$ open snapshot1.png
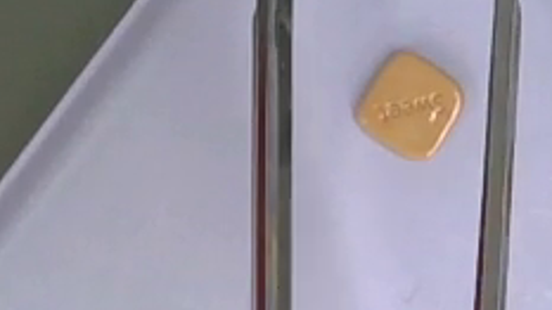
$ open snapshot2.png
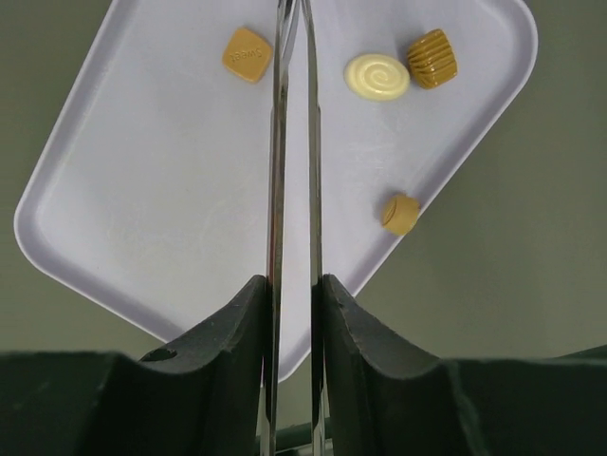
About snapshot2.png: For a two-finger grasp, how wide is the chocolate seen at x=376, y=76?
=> 2.6 cm
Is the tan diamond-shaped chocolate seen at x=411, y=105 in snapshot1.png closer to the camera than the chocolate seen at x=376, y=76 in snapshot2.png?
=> no
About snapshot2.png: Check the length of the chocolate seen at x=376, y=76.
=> 3.8 cm
